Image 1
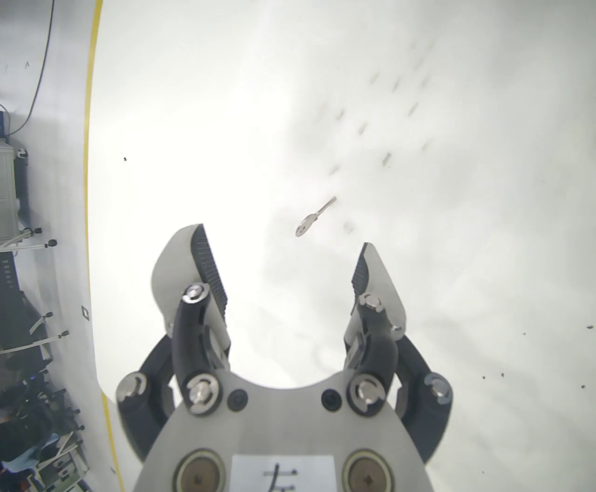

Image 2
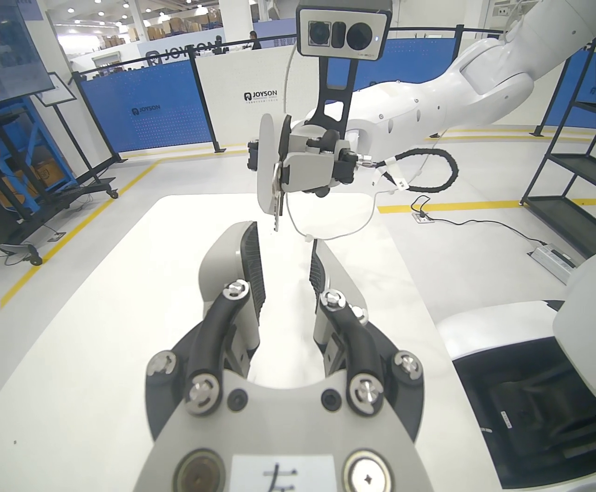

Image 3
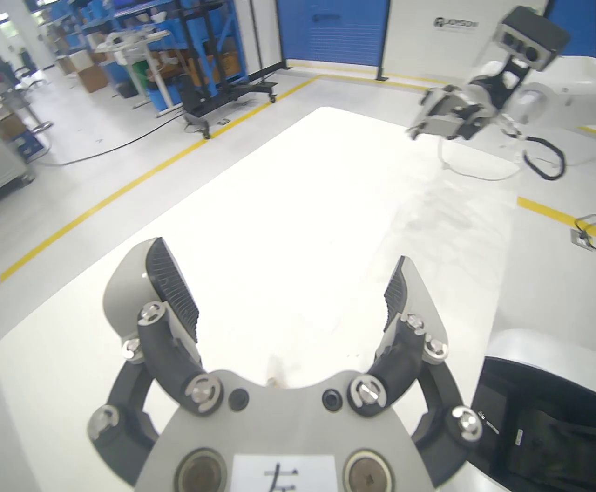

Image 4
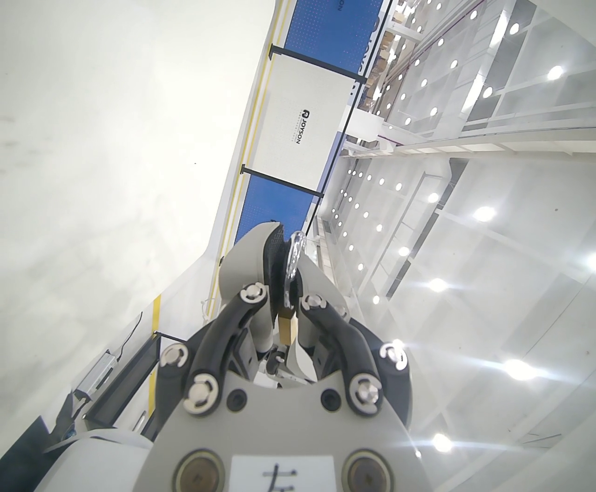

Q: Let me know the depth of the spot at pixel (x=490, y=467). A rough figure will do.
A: 4241 mm
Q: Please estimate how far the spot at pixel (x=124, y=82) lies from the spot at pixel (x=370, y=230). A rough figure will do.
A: 10276 mm
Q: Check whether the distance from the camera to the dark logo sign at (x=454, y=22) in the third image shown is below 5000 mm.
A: yes
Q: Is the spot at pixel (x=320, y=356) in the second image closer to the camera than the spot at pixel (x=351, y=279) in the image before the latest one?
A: yes
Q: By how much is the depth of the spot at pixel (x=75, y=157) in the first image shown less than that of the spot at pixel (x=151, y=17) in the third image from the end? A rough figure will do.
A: 1460 mm
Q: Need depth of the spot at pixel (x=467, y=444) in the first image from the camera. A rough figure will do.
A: 162 mm
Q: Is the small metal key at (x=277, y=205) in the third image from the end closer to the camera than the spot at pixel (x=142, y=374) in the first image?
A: no
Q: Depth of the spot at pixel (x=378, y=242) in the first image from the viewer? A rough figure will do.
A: 157 mm
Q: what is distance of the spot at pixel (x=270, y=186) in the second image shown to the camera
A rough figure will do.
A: 136 mm
